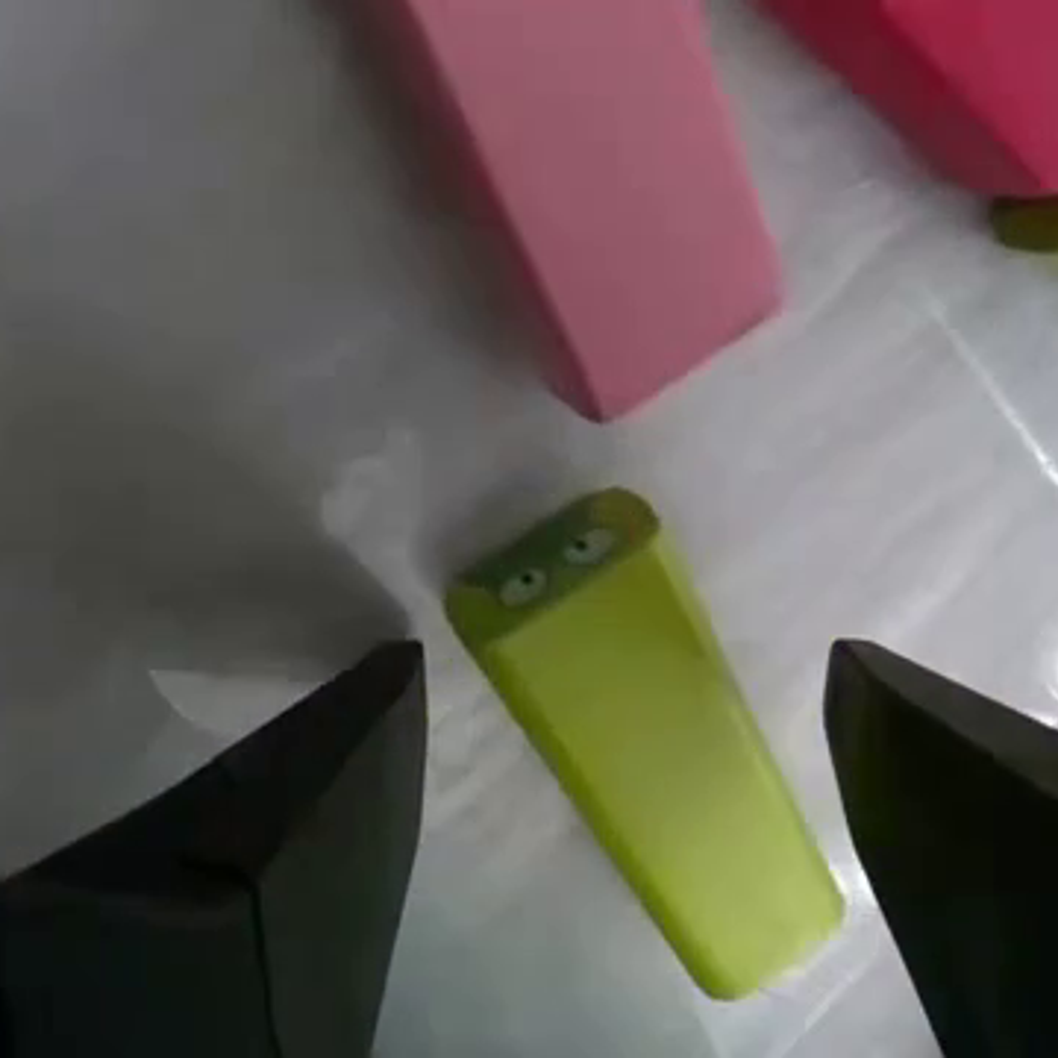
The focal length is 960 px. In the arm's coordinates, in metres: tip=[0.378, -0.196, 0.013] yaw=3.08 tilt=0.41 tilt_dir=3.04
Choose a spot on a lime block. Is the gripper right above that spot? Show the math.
Lime block: at (648, 774)
Spot straight below the gripper: (610, 693)
Gap right in the image ~ 0.006 m
Gap up in the image ~ -0.012 m
Image right, in the arm's axes = (cos(yaw), sin(yaw)) = (cos(3.08), sin(3.08)) = (-0.998, 0.062)
Image up, in the arm's axes = (-sin(yaw), cos(yaw)) = (-0.062, -0.998)
Move = gap right * image right + gap up * image up = 0.006 * (-0.998, 0.062) + (-0.012) * (-0.062, -0.998) = (-0.005, 0.012) m
Target = tip + move = (0.378, -0.196) + (-0.005, 0.012) = (0.373, -0.184) m
Length of the move = sqrt((-0.005)**2 + 0.012**2) = 0.013 m
Lined up (within 0.02 m)? 0.013 < 0.02, so yes
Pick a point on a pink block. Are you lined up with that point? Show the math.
Pink block: at (583, 163)
Spot straight below the gripper: (610, 693)
Gap right in the image ~ -0.005 m
Gap up in the image ~ 0.056 m
Image right, in the arm's axes = (cos(yaw), sin(yaw)) = (cos(3.08), sin(3.08)) = (-0.998, 0.062)
Image up, in the arm's axes = (-sin(yaw), cos(yaw)) = (-0.062, -0.998)
Move = gap right * image right + gap up * image up = -0.005 * (-0.998, 0.062) + 0.056 * (-0.062, -0.998) = (0.002, -0.056) m
Target = tip + move = (0.378, -0.196) + (0.002, -0.056) = (0.380, -0.252) m
Length of the move = sqrt(0.002**2 + (-0.056)**2) = 0.056 m
Lined up (within 0.02 m)? 0.056 >= 0.02, so no
